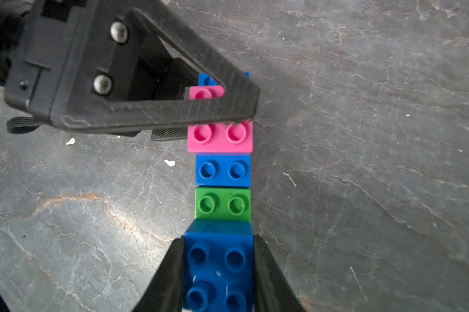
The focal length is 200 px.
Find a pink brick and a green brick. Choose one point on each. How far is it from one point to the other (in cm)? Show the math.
Pink brick: pixel (210, 138), depth ≈ 9.4 cm
Green brick: pixel (220, 203), depth ≈ 10.1 cm
Gap across the image ≈ 3.1 cm
Depth gap = 10.1 - 9.4 = 0.7 cm
Distance = √(gap across the image² + depth gap²) = √(3.1² + 0.7²) = 3.2 cm
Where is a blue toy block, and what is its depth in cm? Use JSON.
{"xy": [218, 242], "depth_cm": 8.4}
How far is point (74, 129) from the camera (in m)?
0.077
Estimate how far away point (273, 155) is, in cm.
19.0
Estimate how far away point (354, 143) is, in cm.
18.4
